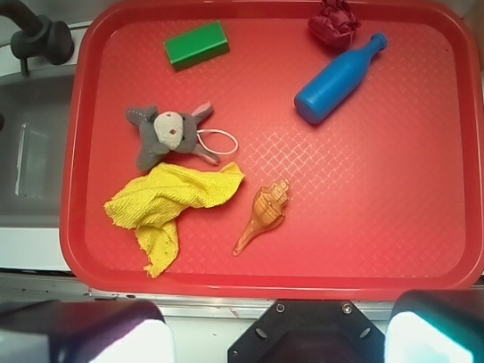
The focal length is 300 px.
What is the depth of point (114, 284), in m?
0.27
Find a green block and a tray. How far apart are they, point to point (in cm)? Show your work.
Green block: pixel (196, 45), depth ≈ 29.1 cm
Tray: pixel (401, 172), depth ≈ 28.5 cm
Difference across the image ≈ 24.2 cm
Depth difference = 29.1 - 28.5 = 0.6 cm
Straight-line distance = sqrt(difference across the image^2 + depth difference^2) = sqrt(24.2^2 + 0.6^2) = 24.2 cm
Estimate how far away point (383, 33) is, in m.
0.30
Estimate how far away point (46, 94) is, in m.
0.31
